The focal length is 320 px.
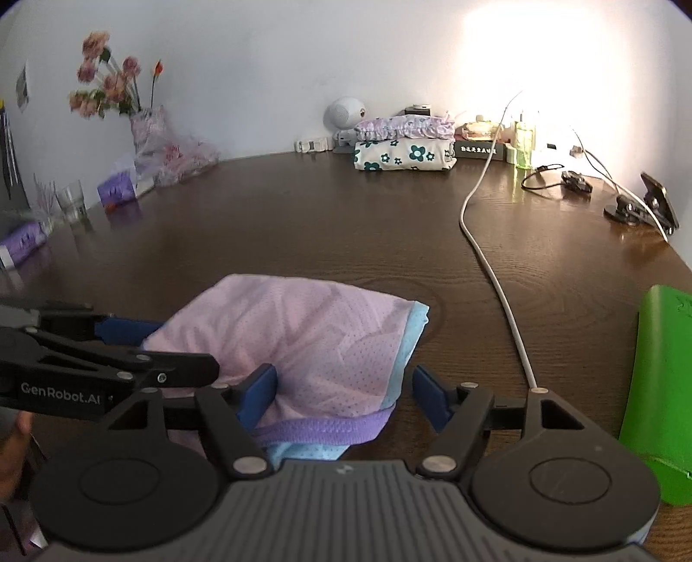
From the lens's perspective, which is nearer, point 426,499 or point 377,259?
point 426,499

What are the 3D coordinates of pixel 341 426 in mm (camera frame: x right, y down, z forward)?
(-2, 50, 116)

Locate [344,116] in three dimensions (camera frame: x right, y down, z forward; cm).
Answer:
(-0.5, -39.2, 63.6)

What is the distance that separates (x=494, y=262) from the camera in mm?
257

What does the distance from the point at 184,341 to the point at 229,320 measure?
0.107 ft

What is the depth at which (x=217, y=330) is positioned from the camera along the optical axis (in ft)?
0.607

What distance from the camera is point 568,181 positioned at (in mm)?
399

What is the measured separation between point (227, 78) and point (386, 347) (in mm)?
915

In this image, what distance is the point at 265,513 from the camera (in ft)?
0.138

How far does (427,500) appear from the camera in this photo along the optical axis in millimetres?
45

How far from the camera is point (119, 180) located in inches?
25.30

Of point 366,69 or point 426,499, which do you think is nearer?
point 426,499

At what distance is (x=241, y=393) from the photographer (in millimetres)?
101

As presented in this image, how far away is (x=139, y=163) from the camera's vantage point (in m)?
0.669

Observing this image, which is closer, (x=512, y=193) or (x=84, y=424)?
(x=84, y=424)

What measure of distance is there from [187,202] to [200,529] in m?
0.605

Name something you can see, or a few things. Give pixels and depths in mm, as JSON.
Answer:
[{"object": "plain white wall", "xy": [259, 65], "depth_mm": 667}]

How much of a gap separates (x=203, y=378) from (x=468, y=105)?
713 mm
